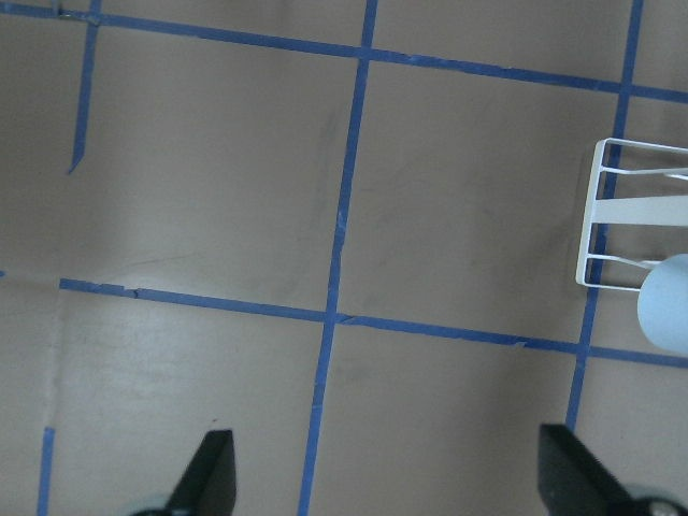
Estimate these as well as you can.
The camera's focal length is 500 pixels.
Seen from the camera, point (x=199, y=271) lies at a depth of 0.46 m.
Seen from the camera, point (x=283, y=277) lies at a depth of 0.46 m.
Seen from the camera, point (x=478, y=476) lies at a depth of 0.47 m.
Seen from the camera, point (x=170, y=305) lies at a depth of 0.46 m.
